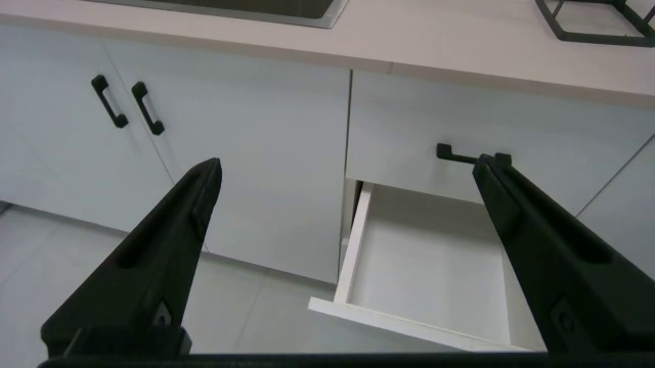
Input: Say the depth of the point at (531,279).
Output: 3.8 inches
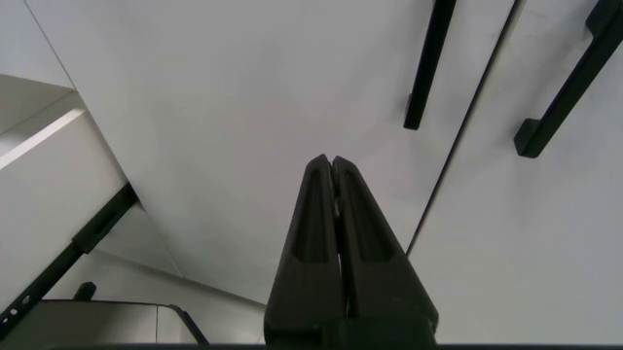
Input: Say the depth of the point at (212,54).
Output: 10.3 inches
